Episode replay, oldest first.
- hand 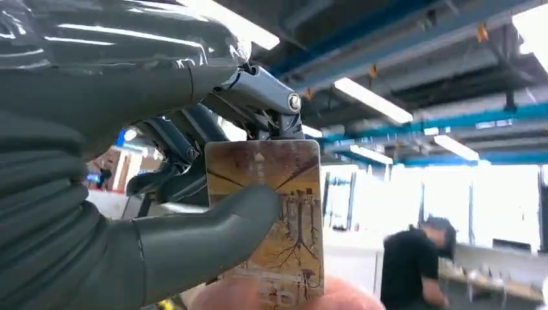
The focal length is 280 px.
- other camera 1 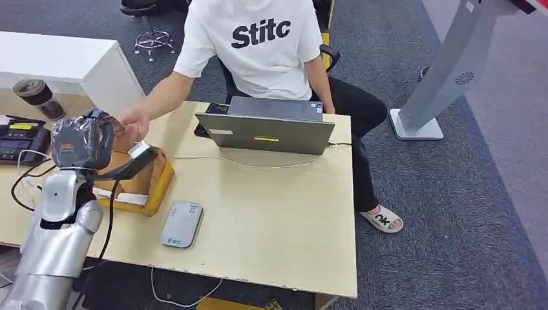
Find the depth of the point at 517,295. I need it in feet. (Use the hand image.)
5.7 feet
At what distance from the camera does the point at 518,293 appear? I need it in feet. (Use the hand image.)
5.7 feet
